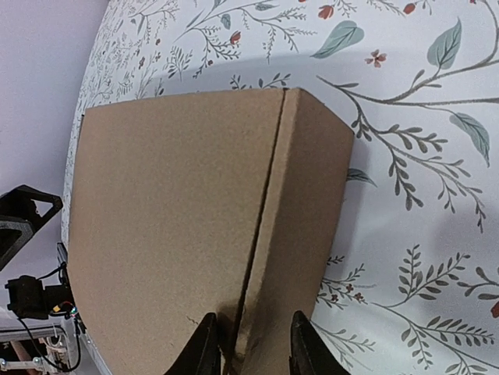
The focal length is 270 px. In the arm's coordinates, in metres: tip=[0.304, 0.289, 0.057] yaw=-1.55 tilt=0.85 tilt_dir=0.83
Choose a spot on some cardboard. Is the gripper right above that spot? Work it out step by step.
Cardboard: pixel (208, 193)
Where the gripper would land: (253, 323)
Offset right in the image ~ -0.014 m
Offset up in the image ~ 0.050 m
Image right, in the arm's axes = (cos(yaw), sin(yaw)) = (cos(-1.55), sin(-1.55)) = (0.021, -1.000)
Image up, in the arm's axes = (-sin(yaw), cos(yaw)) = (1.000, 0.021)
Move = offset right * image right + offset up * image up = -0.014 * (0.021, -1.000) + 0.050 * (1.000, 0.021) = (0.050, 0.015) m
Goal = tip + move = (0.304, 0.289) + (0.050, 0.015) = (0.354, 0.304) m
Length of the move = sqrt(0.050**2 + 0.015**2) = 0.052 m
Lined up (within 0.02 m)? 0.052 >= 0.02, so no
